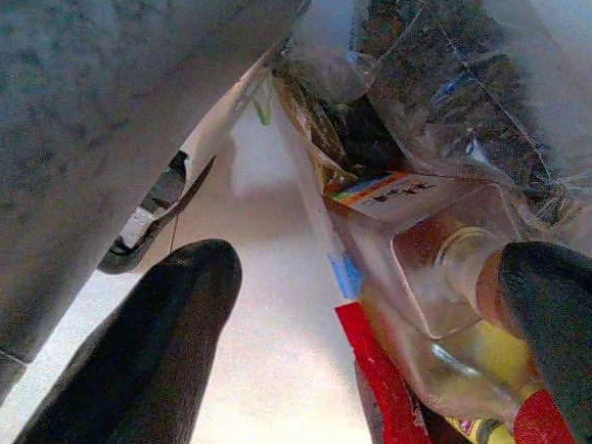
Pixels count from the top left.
| lens-to-point at (438,286) distance (centimetres) | 12.8 |
| distance from camera to the point at (218,326) (centimetres) | 8.9 |
| point-to-point distance the point at (564,382)–the point at (218,326) (centimetres) | 6.8 |
| distance from camera to the point at (191,275) (centimetres) | 7.8 |
| the point at (564,382) distance to camera (centimetres) | 7.7 |
